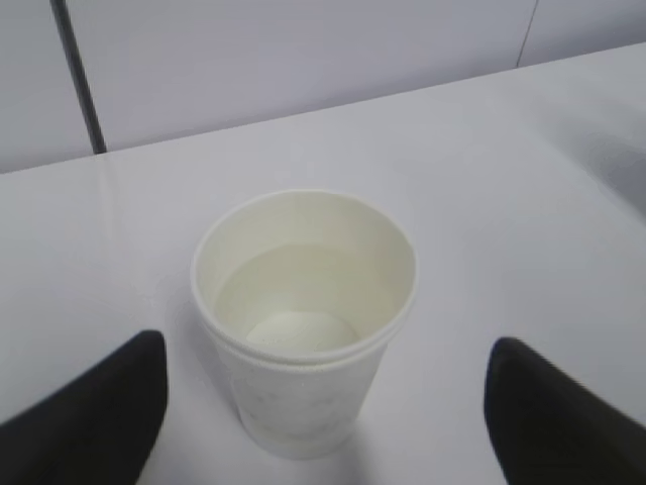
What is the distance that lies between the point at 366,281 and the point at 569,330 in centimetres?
12.1

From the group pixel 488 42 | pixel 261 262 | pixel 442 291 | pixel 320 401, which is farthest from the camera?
pixel 488 42

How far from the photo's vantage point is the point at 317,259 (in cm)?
20.6

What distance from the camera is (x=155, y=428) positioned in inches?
4.41

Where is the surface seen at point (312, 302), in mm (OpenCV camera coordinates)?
(-5, 35, 230)

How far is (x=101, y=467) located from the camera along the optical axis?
0.088 m

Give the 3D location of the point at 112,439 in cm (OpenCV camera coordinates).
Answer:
(-3.9, 3.9, 9.2)

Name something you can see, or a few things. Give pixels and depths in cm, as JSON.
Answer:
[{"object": "cup", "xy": [304, 333], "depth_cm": 23.3}]

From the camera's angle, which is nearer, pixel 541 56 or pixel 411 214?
pixel 411 214

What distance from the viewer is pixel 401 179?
1.113 ft

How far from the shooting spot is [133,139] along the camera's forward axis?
359 millimetres

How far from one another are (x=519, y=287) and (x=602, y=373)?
2.22 inches

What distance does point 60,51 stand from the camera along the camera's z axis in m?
0.303

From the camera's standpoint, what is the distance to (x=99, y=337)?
0.233m

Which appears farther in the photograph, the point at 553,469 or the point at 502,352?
the point at 502,352

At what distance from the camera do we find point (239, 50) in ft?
1.165

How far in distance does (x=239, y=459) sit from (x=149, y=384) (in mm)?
104

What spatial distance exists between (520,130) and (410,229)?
16.1 cm
